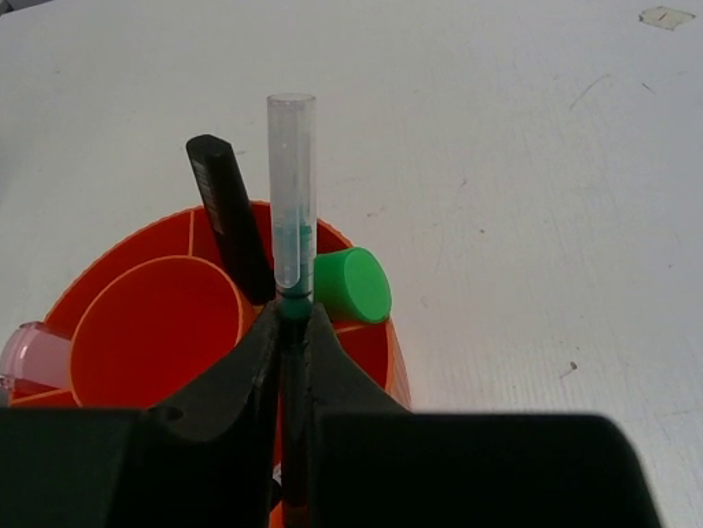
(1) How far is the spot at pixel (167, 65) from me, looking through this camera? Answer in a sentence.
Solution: The distance from the camera to the spot at pixel (167, 65) is 47.7 cm.
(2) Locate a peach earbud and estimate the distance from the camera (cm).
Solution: I don't see the peach earbud anywhere in the frame.
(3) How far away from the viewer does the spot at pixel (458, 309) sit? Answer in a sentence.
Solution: The spot at pixel (458, 309) appears at a camera distance of 28.6 cm.
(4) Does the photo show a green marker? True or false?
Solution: True
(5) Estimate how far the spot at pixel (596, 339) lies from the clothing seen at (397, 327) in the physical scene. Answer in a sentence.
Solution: No clothing in view, so I can't say.
